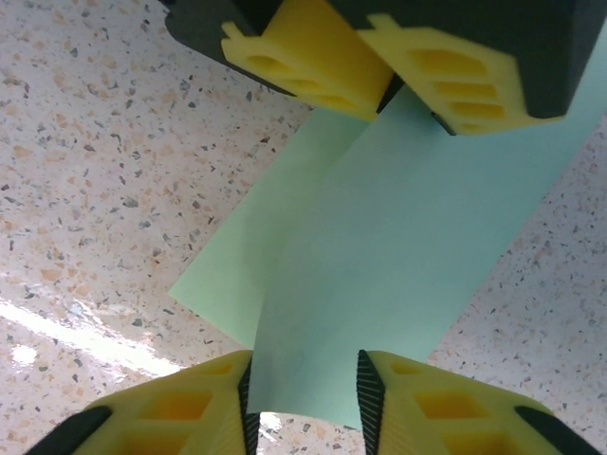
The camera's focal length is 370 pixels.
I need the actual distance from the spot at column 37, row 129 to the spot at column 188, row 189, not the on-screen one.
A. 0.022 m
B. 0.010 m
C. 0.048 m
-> C
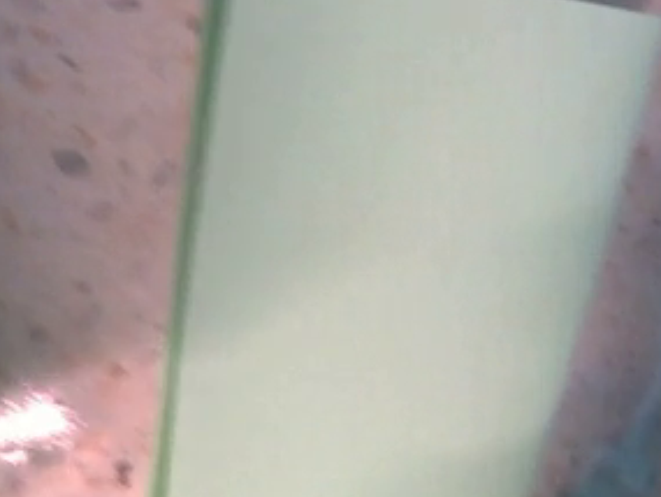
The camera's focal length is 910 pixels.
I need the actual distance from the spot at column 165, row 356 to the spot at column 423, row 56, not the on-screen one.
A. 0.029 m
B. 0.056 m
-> B
